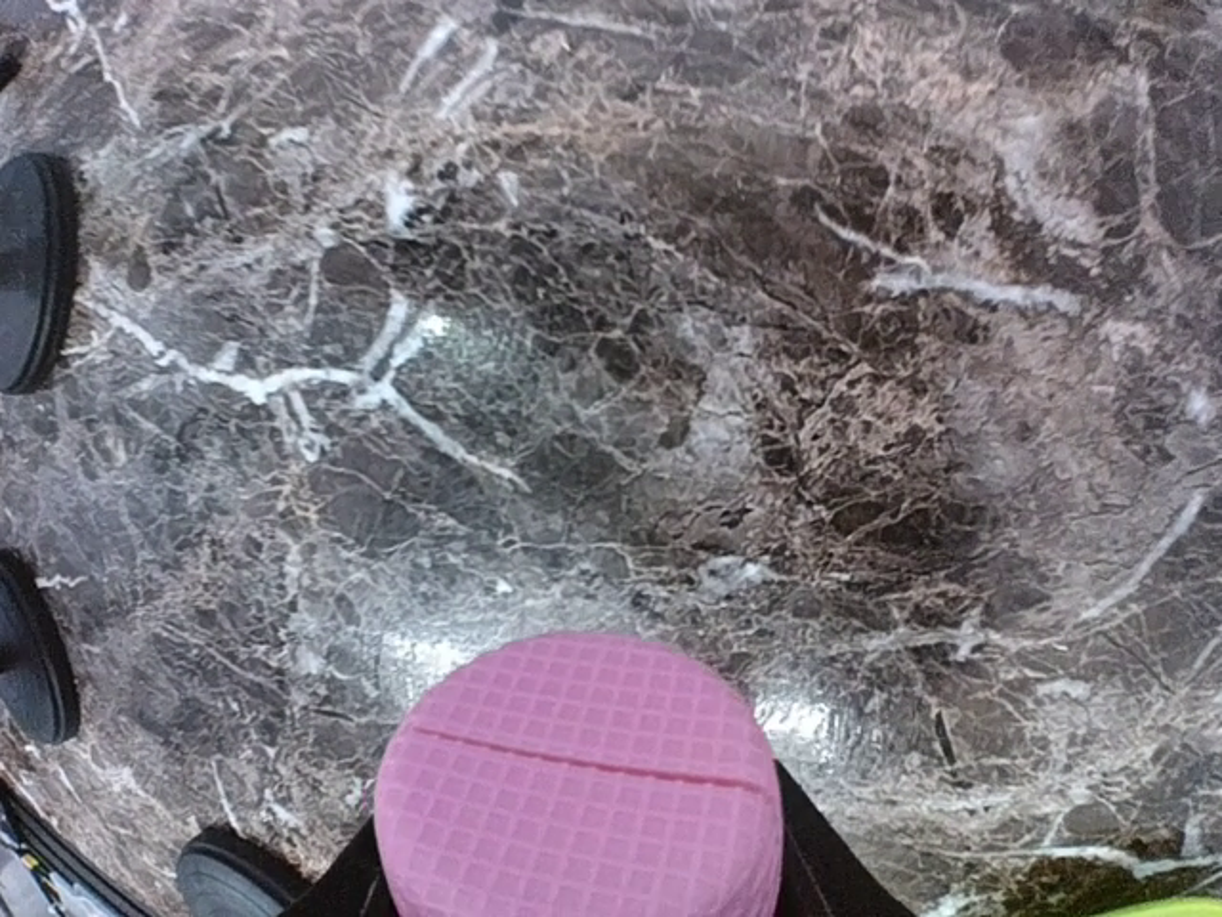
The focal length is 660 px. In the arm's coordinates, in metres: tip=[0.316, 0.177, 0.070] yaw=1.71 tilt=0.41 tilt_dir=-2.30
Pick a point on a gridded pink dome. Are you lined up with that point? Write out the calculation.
Gridded pink dome: at (579, 774)
Going straight down, the gripper lands at: (664, 649)
Offset right in the image ≈ 0.005 m (as if seen from straight overhead; perspective puts the point's pixel left of the landing spot)
Offset up in the image ≈ 0.021 m (as if seen from straight overhead; perspective puts the point's pixel below the landing spot)
Image right, in the arm's axes = (cos(yaw), sin(yaw)) = (cos(1.71), sin(1.71)) = (-0.139, 0.990)
Image up, in the arm's axes = (-sin(yaw), cos(yaw)) = (-0.990, -0.139)
Move = offset right * image right + offset up * image up = 0.005 * (-0.139, 0.990) + 0.021 * (-0.990, -0.139) = (-0.021, 0.002) m
New position = tip + move = (0.316, 0.177) + (-0.021, 0.002) = (0.295, 0.179) m
Length of the move = sqrt((-0.021)^2 + 0.002^2) = 0.021 m
Lined up (within 0.02 m)? 0.021 >= 0.02, so no
